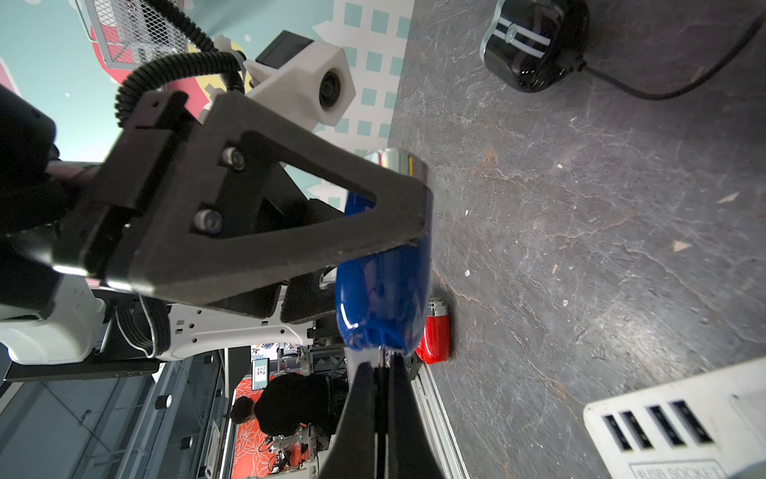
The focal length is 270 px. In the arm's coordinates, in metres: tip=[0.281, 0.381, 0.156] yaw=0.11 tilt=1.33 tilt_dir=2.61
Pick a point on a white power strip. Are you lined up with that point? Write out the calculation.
White power strip: pixel (682, 430)
Going straight down, the gripper lands at: (649, 355)
Error right in the picture ≈ 0.024 m
Error up in the picture ≈ -0.018 m
Picture right, in the arm's axes = (cos(yaw), sin(yaw)) = (cos(0.11), sin(0.11)) = (0.994, 0.110)
Picture up, in the arm's axes = (-sin(yaw), cos(yaw)) = (-0.110, 0.994)
Move = error right × picture right + error up × picture up = 0.024 × (0.994, 0.110) + (-0.018) × (-0.110, 0.994) = (0.026, -0.015) m
Goal = tip + move = (0.281, 0.381) + (0.026, -0.015) = (0.307, 0.366) m
Distance to move = √(0.026² + (-0.015)²) = 0.030 m
Lined up (within 0.02 m)? 0.030 ≥ 0.02, so no
